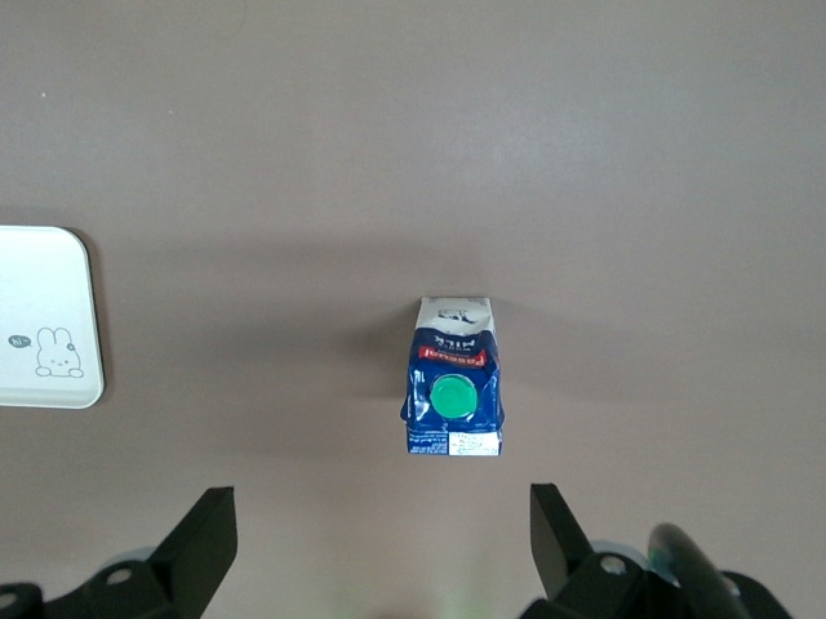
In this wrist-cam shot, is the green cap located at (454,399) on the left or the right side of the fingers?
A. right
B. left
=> A.
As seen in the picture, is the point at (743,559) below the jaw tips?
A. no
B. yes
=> B.
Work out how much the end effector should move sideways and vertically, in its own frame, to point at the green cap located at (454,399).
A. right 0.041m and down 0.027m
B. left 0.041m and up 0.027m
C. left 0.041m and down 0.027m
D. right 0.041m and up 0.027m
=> A.
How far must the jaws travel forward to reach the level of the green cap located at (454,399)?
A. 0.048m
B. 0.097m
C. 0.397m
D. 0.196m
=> D.
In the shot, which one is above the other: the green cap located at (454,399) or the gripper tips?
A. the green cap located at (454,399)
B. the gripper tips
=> A.
